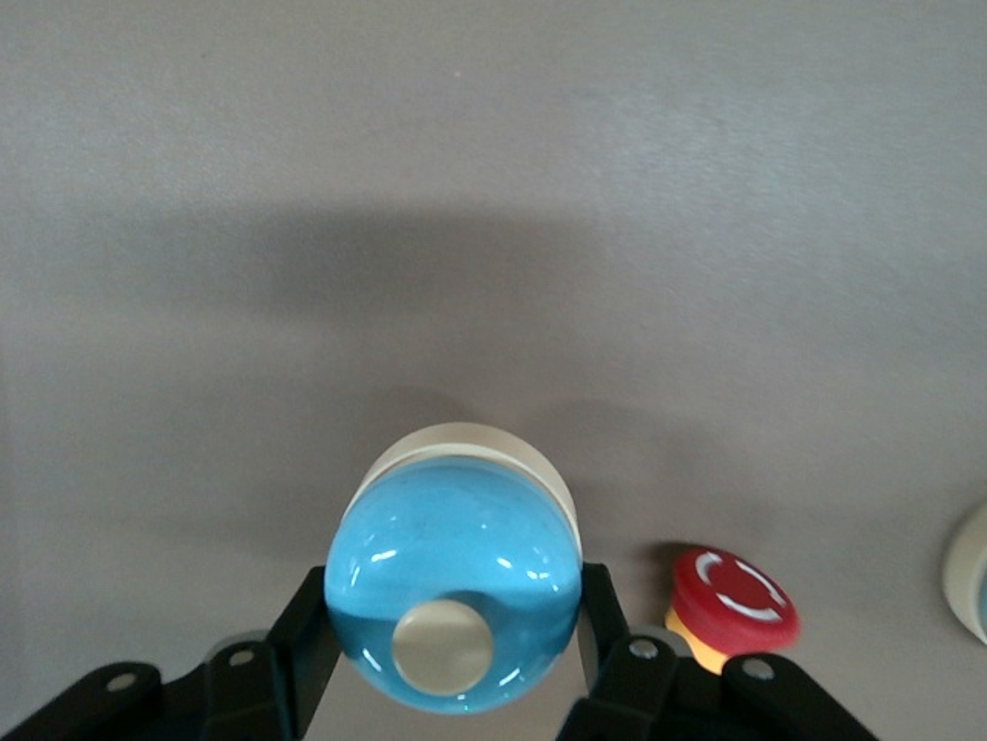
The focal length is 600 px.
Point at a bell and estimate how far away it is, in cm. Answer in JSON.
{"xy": [452, 581], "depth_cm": 12.0}
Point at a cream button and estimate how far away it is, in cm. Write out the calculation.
Position in the image: (449, 647)
Opposite edges: (392, 647), (492, 647)
Span in the image = 492 − 392 = 100 px
True span ≈ 2.0 cm
Depth = focal length × true span ÷ span in the image = 600 × 2.0 ÷ 100 = 12.0 cm
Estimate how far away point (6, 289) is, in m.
0.198
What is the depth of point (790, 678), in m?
0.101
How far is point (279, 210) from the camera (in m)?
0.184
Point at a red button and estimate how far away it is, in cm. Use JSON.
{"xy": [731, 595], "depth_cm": 17.8}
